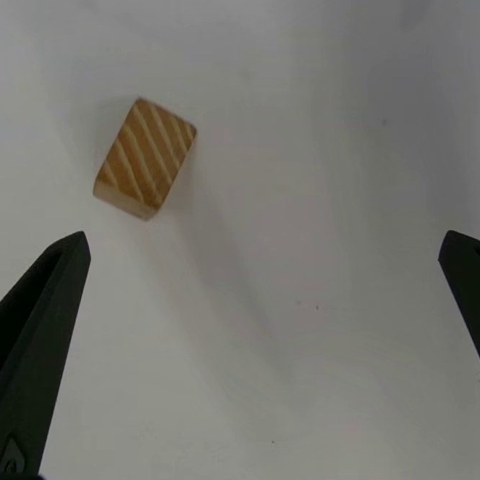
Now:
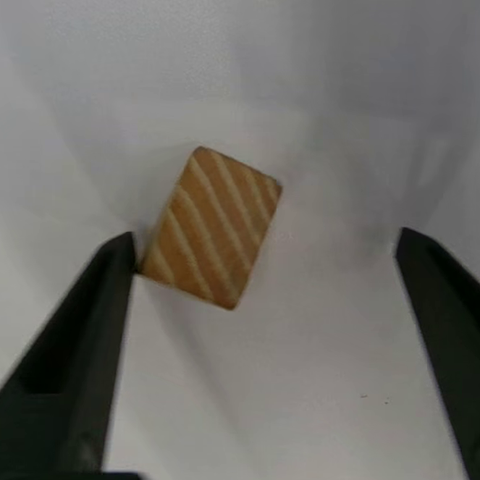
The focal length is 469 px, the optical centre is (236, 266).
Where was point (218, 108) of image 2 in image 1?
[150, 72]
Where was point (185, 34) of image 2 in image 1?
[123, 22]
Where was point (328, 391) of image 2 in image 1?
[266, 302]
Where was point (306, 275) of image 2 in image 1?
[231, 198]
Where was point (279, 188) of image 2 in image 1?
[194, 130]
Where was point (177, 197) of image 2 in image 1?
[122, 131]
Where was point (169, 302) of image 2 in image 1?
[134, 228]
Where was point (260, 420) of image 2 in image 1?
[218, 335]
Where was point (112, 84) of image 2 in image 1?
[79, 59]
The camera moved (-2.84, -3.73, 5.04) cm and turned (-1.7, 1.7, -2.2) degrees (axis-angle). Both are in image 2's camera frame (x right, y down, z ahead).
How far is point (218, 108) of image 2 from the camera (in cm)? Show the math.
Match in image 1: (150, 72)
Lens distortion: small
Without the rotation = (150, 72) rotated by (1.7, -1.7, 2.2) degrees = (142, 51)
Parallax in x = 142 - 218 = -76 px
Pixels from centre = 142 - 236 = -94 px
Depth = (focal length · move right - pixels from centre · move ahead) / parallax = (469 · (-2.84) - (-94) · 5.04) / (-76) = (-1331.96 - (-473.76)) / (-76) = -858.2 / (-76) = 11.3 cm
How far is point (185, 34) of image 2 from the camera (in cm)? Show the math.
Match in image 1: (123, 22)
Lens distortion: small
Without the rotation = (123, 22) rotated by (1.7, -1.7, 2.2) degrees = (116, -2)
Parallax in x = 116 - 185 = -69 px
Pixels from centre = 116 - 236 = -120 px
Depth = (focal length · move right - pixels from centre · move ahead) / parallax = (469 · (-2.84) - (-120) · 5.04) / (-69) = (-1331.96 - (-604.8)) / (-69) = -727.16 / (-69) = 10.5 cm
